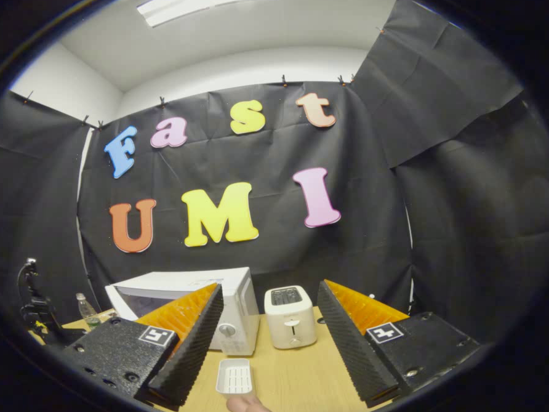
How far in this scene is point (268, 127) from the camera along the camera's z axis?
39.26 inches

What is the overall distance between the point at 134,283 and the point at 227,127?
95.6 cm

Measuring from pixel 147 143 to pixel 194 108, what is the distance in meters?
0.370

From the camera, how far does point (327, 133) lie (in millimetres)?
979

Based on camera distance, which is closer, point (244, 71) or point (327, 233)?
point (327, 233)

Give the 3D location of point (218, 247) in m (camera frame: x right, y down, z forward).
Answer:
(-0.254, 0.219, 0.868)

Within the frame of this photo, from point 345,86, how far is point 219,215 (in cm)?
123.6

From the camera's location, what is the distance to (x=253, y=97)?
3.402ft

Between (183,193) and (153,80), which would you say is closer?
(183,193)

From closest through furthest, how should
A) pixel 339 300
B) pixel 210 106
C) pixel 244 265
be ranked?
pixel 339 300 < pixel 244 265 < pixel 210 106

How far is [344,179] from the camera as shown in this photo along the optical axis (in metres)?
0.925

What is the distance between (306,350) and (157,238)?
0.849 meters

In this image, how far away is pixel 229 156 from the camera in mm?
965

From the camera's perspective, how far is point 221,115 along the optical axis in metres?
1.004

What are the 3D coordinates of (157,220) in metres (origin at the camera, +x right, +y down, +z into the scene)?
(-0.583, 0.084, 0.865)

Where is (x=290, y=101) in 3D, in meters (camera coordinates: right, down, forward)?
(0.104, -0.707, 1.032)

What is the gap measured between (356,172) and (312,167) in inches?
9.07

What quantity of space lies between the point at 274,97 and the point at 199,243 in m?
1.026

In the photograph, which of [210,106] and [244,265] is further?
[210,106]

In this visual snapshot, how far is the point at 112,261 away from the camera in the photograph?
0.743m

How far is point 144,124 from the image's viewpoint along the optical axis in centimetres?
92.7

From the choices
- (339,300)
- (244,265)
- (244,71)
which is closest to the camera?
(339,300)

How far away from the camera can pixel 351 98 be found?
102.3 cm
